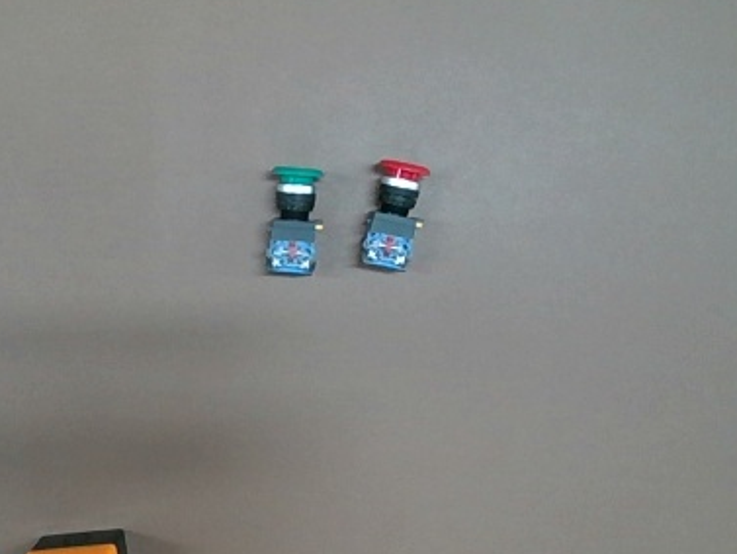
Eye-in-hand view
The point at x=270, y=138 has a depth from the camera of 22.8in.
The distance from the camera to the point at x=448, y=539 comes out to 24.1in.
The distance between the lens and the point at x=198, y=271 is 22.8in.
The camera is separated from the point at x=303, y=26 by 22.7in.
